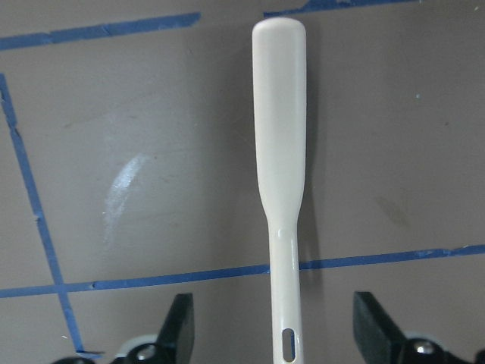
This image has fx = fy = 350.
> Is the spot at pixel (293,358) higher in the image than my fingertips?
no
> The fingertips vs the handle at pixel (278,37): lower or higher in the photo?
lower
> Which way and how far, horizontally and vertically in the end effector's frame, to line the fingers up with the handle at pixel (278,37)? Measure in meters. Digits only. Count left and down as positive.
(-0.011, -0.150)
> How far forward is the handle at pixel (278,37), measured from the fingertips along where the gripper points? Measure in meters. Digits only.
0.107
